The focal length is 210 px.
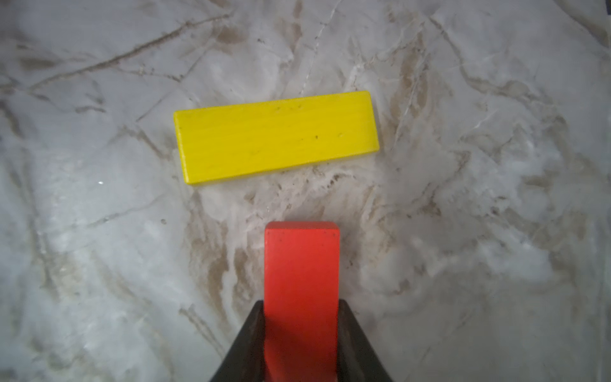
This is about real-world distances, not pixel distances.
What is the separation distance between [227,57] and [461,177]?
0.147m

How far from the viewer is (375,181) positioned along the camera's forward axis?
0.388 feet

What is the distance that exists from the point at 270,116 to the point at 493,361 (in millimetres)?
182

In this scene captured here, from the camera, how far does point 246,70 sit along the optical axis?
10.7 centimetres

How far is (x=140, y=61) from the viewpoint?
0.321 feet

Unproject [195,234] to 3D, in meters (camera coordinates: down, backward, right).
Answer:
(0.019, -0.098, -0.048)

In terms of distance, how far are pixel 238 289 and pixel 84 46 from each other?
0.121 metres

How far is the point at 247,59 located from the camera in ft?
0.354

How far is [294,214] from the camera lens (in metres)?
0.108

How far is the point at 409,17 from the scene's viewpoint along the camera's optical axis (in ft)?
0.424

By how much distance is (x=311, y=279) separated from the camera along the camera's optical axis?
0.083 metres

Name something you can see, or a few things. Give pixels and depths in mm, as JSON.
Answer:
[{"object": "red block", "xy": [302, 264], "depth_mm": 83}, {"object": "long yellow block", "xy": [277, 137], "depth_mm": 94}]

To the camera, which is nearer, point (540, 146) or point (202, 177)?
point (202, 177)

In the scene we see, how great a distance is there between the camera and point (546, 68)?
151 millimetres

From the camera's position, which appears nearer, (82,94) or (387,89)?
(82,94)

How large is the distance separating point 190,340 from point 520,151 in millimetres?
218

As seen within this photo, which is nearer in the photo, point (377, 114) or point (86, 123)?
point (86, 123)

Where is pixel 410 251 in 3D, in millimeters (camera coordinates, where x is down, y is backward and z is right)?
(33, -120, 62)
